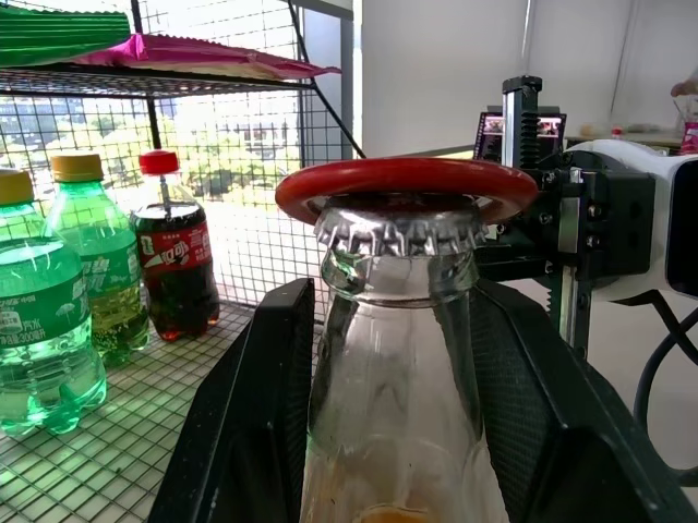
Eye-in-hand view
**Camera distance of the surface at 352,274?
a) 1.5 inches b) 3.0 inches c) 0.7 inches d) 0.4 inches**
b

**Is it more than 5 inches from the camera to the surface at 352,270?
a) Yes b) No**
b

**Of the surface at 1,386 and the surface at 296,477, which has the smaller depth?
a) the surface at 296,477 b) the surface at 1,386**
a

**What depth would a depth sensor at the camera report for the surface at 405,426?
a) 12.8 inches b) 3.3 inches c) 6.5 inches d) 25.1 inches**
b

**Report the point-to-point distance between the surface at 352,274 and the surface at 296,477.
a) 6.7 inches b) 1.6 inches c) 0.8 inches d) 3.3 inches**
b

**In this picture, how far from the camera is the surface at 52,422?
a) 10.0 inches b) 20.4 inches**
a

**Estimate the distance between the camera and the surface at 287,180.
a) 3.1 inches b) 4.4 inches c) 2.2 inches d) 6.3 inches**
a

